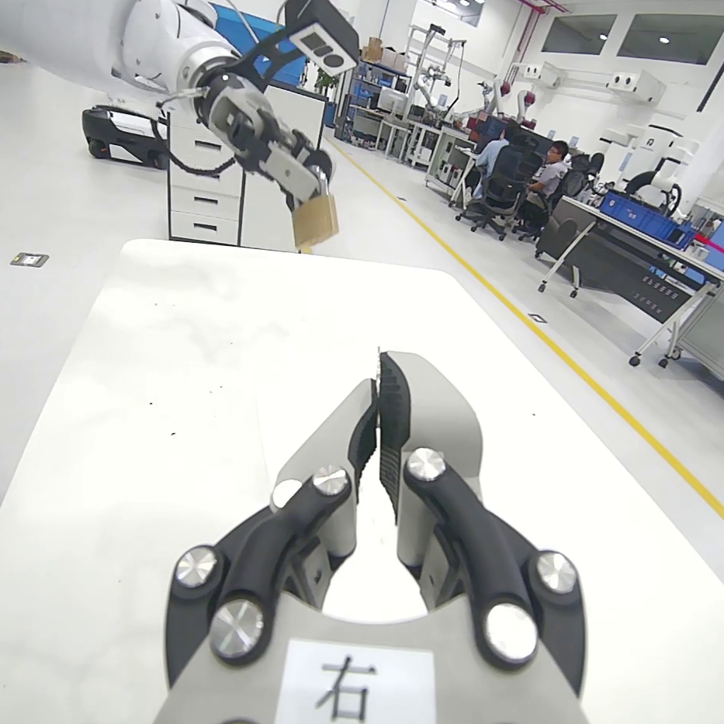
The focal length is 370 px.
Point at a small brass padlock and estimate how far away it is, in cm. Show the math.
Pixel: (313, 220)
Endpoints: (293, 227), (336, 215)
Apparent size = √((336 − 293)² + (227 − 215)²) = 45 px
Actual size ≈ 3.8 cm
Distance = focal length × actual size / apparent size = 370 × 3.8 / 45 = 31.2 cm
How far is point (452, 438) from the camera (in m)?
0.096
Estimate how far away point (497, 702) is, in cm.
4.8
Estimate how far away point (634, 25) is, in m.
4.930
